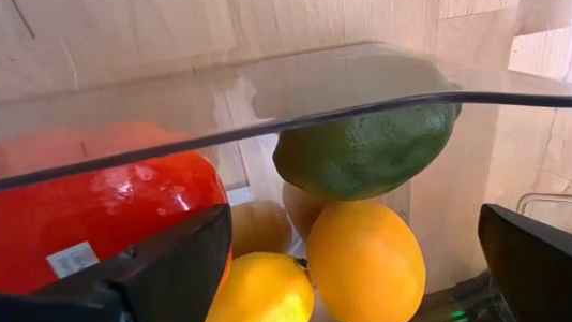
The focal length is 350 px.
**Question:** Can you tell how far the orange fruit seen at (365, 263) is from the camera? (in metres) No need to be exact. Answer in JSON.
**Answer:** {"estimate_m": 0.15}

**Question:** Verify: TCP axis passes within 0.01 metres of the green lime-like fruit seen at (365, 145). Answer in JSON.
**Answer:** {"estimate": false}

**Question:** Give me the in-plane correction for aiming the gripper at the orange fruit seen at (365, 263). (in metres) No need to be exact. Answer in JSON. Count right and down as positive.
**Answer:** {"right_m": 0.01, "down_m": 0.04}

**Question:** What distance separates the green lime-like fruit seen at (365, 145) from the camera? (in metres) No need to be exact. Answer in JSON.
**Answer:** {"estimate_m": 0.12}

